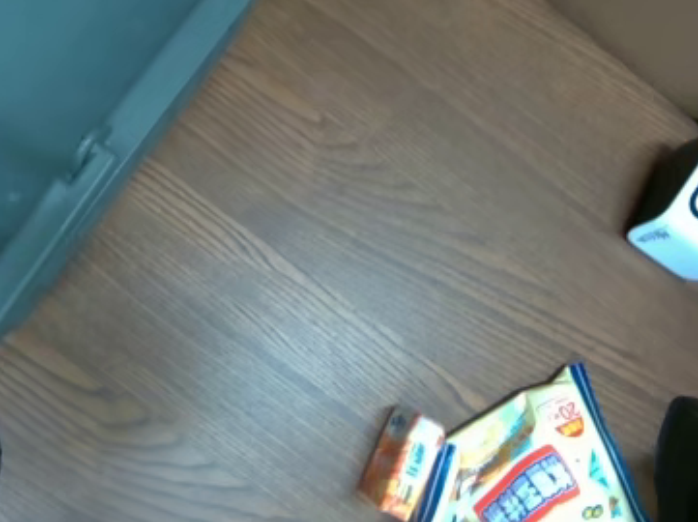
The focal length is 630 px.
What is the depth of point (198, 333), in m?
0.497
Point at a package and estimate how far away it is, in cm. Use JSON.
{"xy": [410, 441], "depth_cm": 46.9}
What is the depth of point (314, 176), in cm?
54.5
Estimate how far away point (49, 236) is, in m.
0.219
